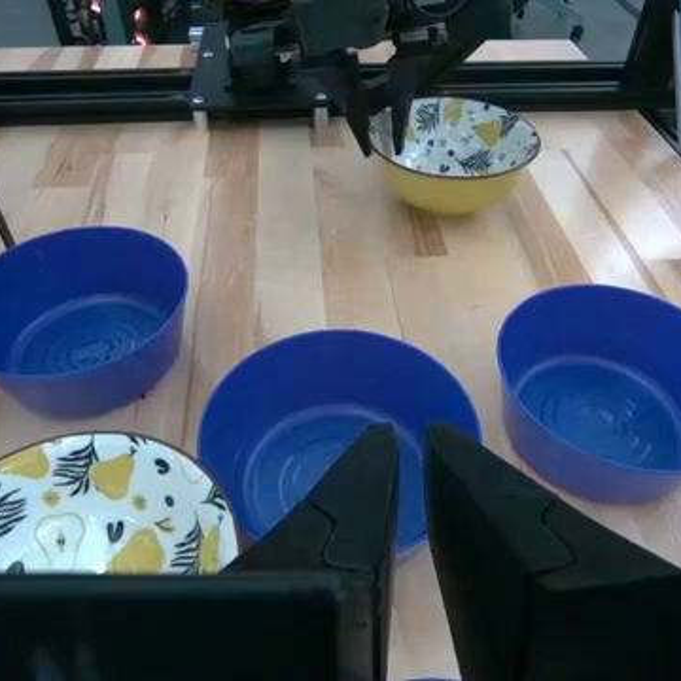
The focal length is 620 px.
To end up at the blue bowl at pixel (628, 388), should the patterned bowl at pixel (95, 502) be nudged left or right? right
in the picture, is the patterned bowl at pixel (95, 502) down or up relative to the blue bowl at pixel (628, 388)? down
